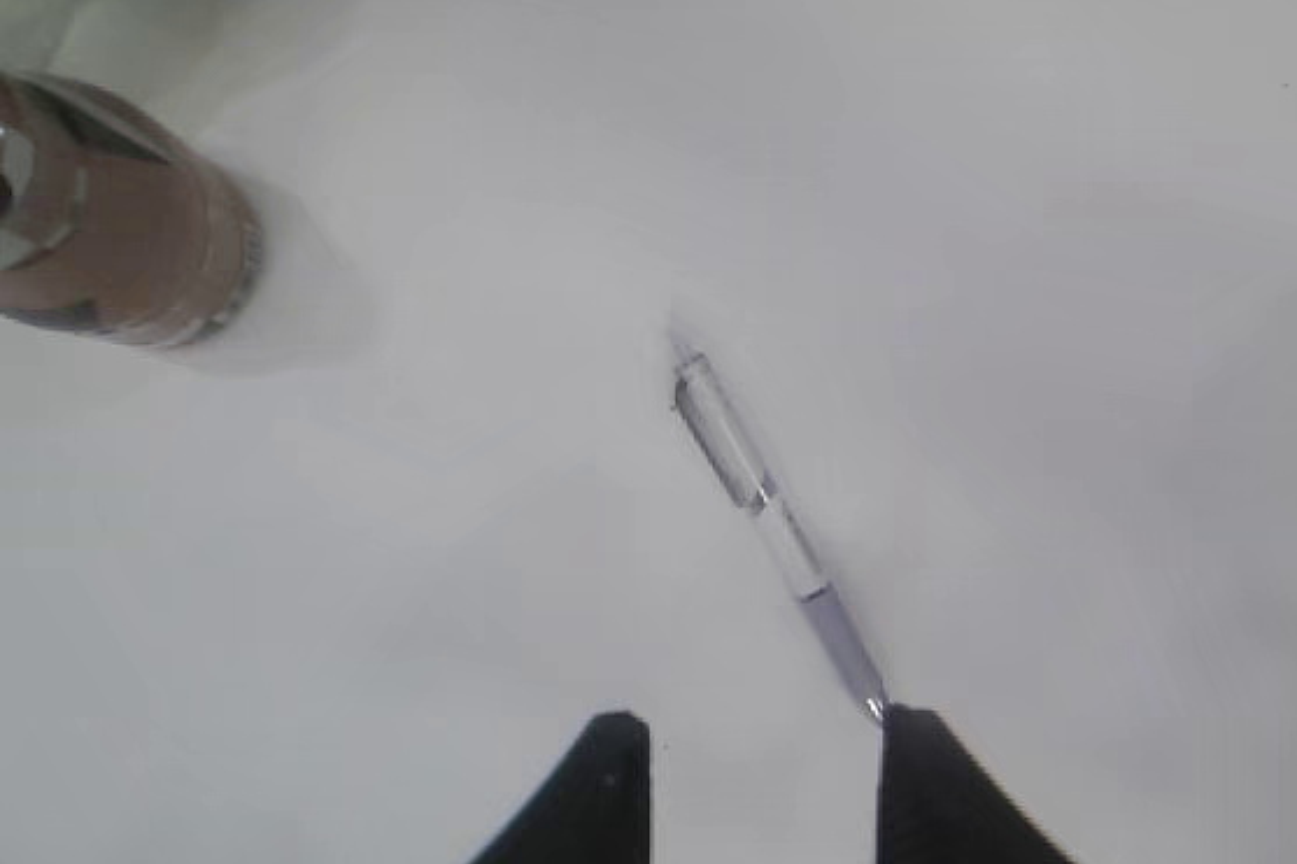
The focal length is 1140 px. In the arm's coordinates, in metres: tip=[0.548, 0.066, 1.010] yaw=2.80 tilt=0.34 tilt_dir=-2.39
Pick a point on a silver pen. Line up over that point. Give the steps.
Silver pen: at (702, 401)
Going straight down, the gripper lands at: (628, 543)
Gap right in the picture ≈ 0.022 m
Gap up in the picture ≈ 0.045 m
Picture right, in the arm's axes = (cos(yaw), sin(yaw)) = (cos(2.80), sin(2.80)) = (-0.942, 0.335)
Picture up, in the arm's axes = (-sin(yaw), cos(yaw)) = (-0.335, -0.942)
Move = gap right × picture right + gap up × picture up = 0.022 × (-0.942, 0.335) + 0.045 × (-0.335, -0.942) = (-0.036, -0.035) m
Target = tip + move = (0.548, 0.066) + (-0.036, -0.035) = (0.512, 0.031) m
Distance to move = √((-0.036)² + (-0.035)²) = 0.050 m
Lined up before moving (within 0.02 m)? 0.050 ≥ 0.02, so no
